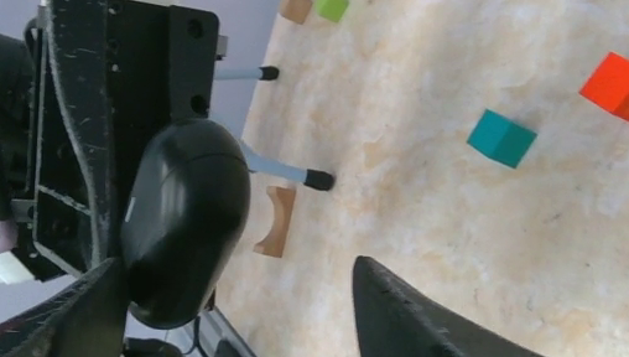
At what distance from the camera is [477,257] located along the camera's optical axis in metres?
0.36

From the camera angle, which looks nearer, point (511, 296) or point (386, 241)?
point (511, 296)

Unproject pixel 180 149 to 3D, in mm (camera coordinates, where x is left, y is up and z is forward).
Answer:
(33, 7, 127)

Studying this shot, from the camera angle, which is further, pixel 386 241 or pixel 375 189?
pixel 375 189

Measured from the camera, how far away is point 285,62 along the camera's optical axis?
0.70m

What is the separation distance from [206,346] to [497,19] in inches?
20.47

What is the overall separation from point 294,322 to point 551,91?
31.5 centimetres

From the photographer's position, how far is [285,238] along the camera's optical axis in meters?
0.59

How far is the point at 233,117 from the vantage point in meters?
0.77

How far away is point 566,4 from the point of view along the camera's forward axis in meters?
0.35

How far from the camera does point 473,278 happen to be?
0.36 metres

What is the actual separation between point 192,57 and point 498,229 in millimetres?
233

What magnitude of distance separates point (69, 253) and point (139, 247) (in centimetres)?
7.4

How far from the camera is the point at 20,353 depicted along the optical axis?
7.7 cm

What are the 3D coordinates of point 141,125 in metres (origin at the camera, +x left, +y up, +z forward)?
(0.068, 0.021, 0.206)

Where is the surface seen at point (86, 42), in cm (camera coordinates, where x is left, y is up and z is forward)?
(8.4, 5.0, 19.0)

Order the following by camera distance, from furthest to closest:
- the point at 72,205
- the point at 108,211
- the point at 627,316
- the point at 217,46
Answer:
the point at 627,316, the point at 217,46, the point at 72,205, the point at 108,211

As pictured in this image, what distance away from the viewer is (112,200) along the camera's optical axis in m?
0.16

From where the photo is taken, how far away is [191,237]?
12.5 cm

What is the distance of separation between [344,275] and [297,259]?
87 mm

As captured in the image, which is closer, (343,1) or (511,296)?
(511,296)

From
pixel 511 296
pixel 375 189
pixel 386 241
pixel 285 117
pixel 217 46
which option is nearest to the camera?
pixel 217 46

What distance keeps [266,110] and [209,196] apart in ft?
1.97
